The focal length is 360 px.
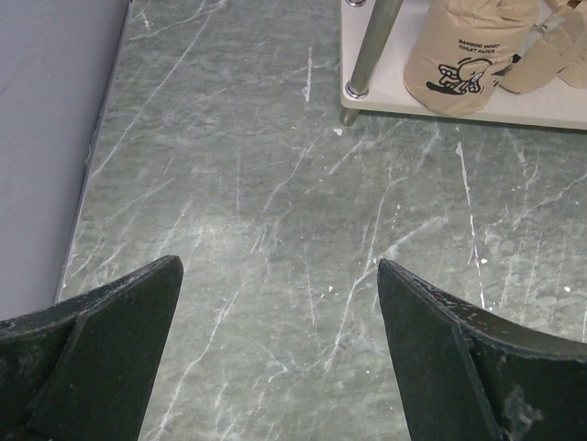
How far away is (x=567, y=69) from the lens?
0.473 m

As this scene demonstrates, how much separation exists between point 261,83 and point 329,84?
101 millimetres

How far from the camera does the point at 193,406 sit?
38.0 cm

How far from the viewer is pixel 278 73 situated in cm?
53.6

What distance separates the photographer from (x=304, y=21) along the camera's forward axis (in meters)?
0.575

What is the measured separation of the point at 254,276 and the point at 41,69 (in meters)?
0.324

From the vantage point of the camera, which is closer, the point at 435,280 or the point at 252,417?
the point at 252,417

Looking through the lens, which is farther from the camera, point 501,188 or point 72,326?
point 501,188

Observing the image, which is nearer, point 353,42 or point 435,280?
point 435,280

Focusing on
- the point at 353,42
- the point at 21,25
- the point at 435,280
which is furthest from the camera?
the point at 353,42

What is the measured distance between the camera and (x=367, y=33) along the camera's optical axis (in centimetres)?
37.5

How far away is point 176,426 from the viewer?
1.222 ft

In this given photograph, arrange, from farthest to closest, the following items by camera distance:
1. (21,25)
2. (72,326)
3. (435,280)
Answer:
1. (435,280)
2. (21,25)
3. (72,326)

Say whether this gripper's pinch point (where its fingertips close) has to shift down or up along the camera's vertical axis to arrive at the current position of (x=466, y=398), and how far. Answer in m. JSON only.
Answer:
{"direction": "down", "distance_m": 0.019}

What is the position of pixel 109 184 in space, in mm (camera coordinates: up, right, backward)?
(49, -233, -455)

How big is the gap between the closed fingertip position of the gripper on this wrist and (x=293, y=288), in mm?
287

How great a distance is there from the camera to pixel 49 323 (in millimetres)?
75

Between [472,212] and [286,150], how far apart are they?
26.6 centimetres

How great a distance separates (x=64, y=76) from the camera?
422 mm

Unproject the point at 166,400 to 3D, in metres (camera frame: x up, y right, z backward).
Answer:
(-0.189, -0.135, -0.380)

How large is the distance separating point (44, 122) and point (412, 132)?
0.465 meters

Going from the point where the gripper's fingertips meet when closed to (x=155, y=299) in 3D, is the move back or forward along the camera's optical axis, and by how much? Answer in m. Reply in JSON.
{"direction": "back", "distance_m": 0.030}

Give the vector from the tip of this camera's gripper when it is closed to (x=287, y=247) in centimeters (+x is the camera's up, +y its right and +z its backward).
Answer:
(-1.2, -0.7, -29.7)

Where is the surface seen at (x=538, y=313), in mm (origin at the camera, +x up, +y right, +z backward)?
(-113, 308, -444)

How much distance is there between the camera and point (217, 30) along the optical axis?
1.815 feet

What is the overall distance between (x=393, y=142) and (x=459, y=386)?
0.468 meters

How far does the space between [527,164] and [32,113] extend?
631 mm
